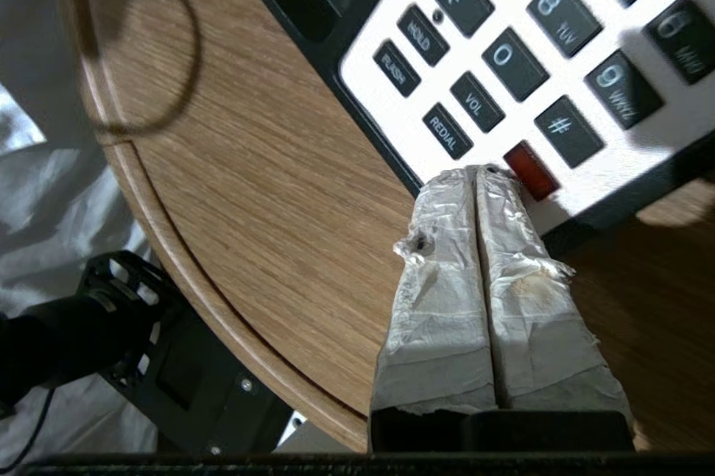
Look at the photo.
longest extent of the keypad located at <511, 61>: 0.6 inches
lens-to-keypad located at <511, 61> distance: 4.4 inches
